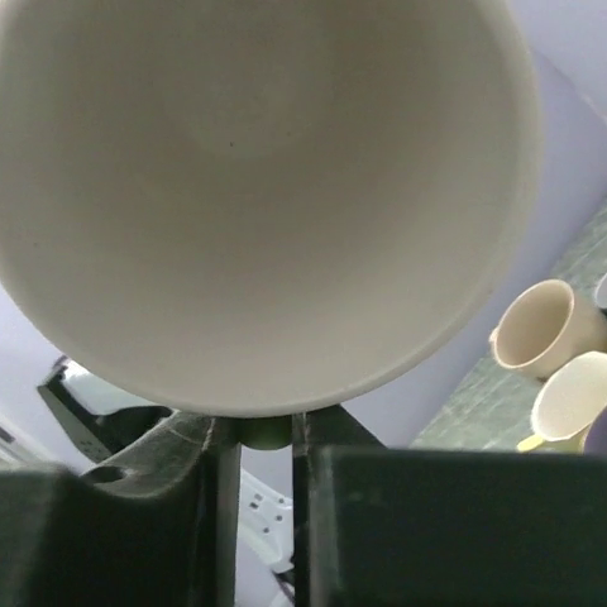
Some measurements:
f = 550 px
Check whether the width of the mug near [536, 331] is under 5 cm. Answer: No.
